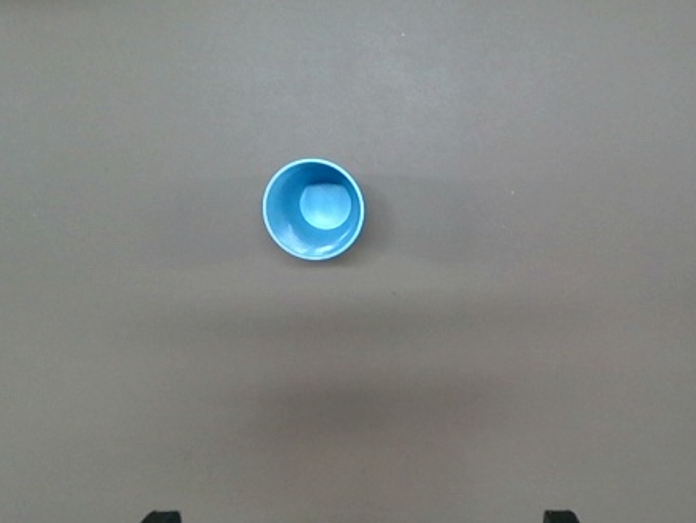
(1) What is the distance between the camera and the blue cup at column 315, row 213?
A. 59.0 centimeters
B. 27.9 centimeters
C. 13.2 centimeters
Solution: A. 59.0 centimeters
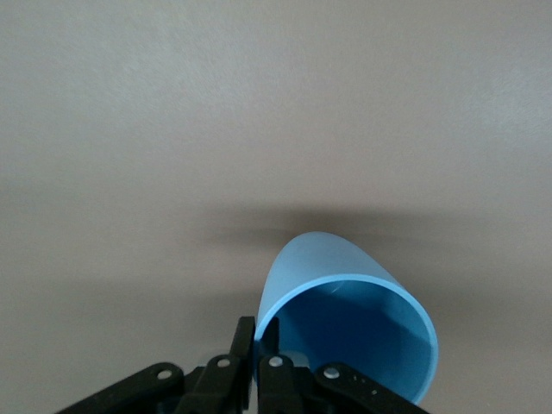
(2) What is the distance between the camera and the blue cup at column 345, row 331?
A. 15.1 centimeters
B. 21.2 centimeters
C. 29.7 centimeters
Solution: B. 21.2 centimeters
